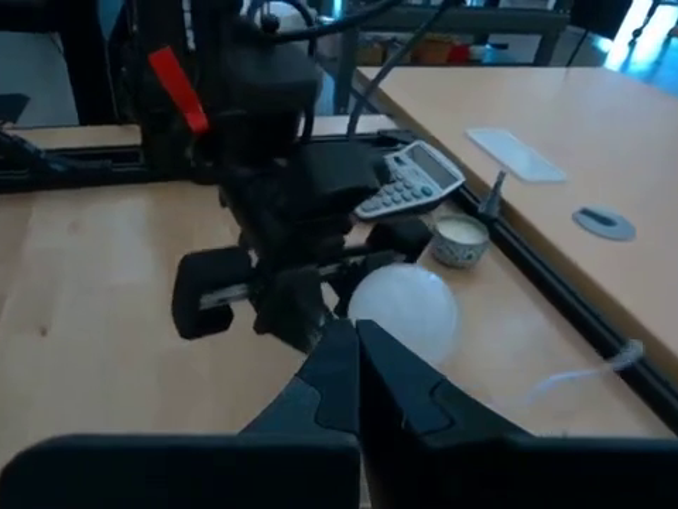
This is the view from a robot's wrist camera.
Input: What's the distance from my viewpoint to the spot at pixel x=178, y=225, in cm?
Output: 51.5
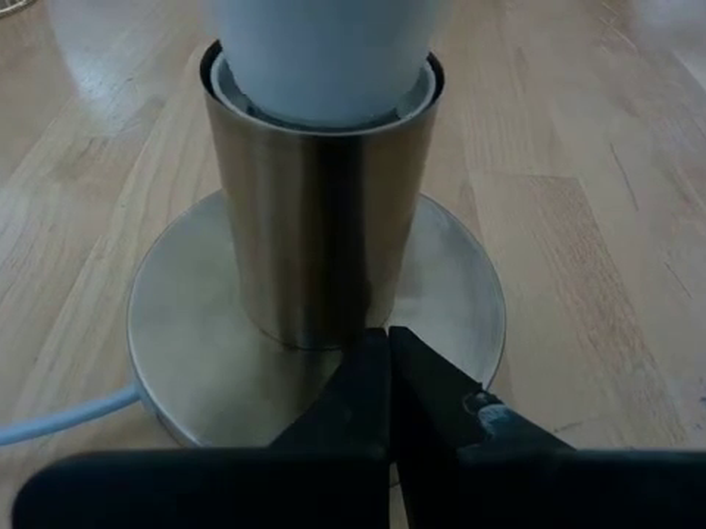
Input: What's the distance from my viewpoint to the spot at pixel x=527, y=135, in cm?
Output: 21.1
